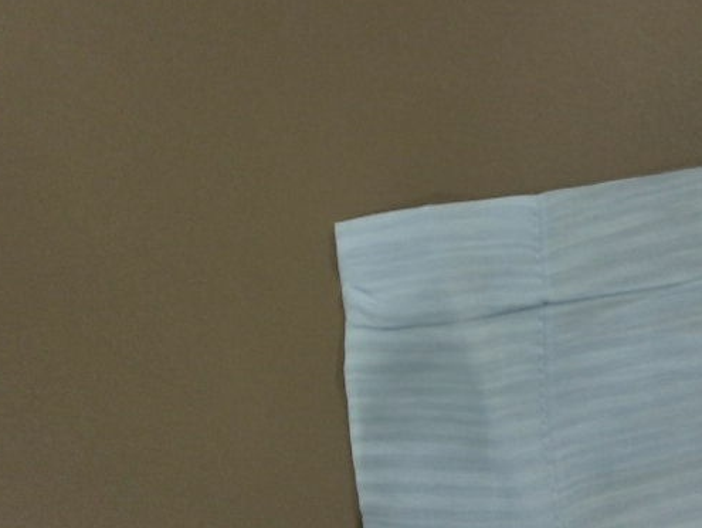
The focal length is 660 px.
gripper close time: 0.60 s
From where this photo was taken, how far away is the spot at pixel (502,385), in millimetres?
163 mm.

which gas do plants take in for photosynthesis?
Carbon dioxide

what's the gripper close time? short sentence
The gripper close time is 0.60 s.

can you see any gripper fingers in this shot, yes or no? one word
No

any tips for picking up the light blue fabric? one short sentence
Pinch it gently near the exposed corner and lift slowly so it doesn't slip or bunch up.

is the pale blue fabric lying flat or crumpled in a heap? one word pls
Flat

